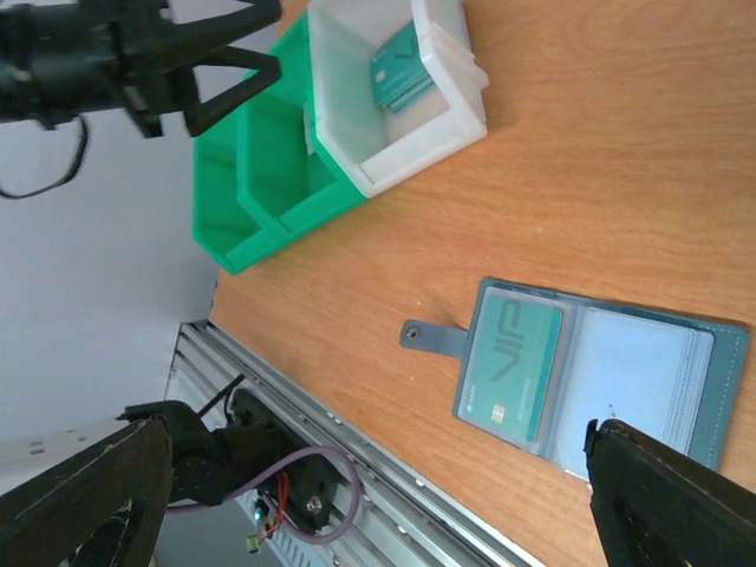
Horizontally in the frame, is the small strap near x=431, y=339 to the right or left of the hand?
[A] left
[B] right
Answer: [B] right
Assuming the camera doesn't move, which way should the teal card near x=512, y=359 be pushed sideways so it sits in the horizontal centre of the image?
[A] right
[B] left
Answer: [B] left
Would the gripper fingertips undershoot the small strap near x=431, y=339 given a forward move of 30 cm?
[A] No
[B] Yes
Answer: [A] No
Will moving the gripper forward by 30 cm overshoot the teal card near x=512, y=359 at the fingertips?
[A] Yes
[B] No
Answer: [A] Yes
